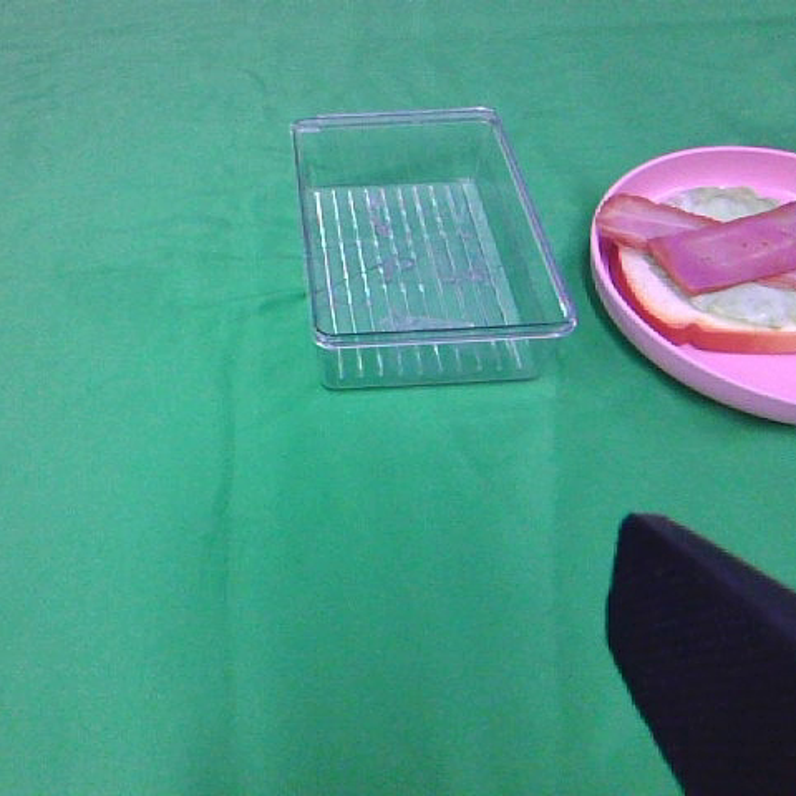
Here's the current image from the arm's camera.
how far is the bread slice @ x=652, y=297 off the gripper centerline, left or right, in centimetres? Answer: 20.8 centimetres to the right
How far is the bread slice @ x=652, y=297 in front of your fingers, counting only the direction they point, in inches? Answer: 13.2 inches
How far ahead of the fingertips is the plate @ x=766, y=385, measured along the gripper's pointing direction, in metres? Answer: 0.300 metres
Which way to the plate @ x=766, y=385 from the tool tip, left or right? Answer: Right
